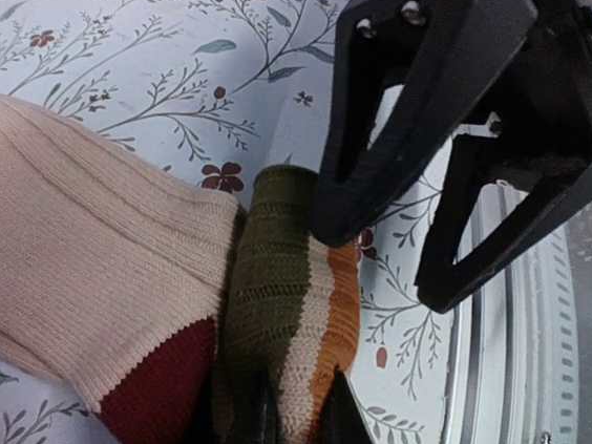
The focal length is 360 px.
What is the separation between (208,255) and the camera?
0.358ft

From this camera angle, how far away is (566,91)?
77 mm

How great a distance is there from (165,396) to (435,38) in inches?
4.12

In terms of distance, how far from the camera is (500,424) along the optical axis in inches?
5.45

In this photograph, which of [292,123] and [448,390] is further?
[292,123]

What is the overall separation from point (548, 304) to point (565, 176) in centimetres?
13.9

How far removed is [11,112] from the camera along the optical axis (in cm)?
9.8

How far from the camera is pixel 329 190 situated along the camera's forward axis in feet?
0.296

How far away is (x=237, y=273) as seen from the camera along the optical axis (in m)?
0.102

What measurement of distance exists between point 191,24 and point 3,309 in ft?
0.545

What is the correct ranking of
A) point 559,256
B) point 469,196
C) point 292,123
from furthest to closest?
point 559,256 → point 292,123 → point 469,196

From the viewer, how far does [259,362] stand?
0.084 m

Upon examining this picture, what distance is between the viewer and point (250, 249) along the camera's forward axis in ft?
0.334

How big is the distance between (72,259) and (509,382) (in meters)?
0.201

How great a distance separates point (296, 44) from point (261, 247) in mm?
150

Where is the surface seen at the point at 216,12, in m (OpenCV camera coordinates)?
(-0.048, -0.124, 0.184)

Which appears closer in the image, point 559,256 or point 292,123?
point 292,123

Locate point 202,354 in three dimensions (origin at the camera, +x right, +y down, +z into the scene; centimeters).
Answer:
(-2.6, 3.7, 9.3)

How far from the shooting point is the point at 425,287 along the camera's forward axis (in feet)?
0.386

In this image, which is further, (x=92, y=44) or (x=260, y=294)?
(x=92, y=44)

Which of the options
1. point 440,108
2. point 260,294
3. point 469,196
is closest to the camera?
point 440,108

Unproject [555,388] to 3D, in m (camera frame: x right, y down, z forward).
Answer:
(0.155, 0.103, 0.161)

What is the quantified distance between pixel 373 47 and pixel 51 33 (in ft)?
0.518
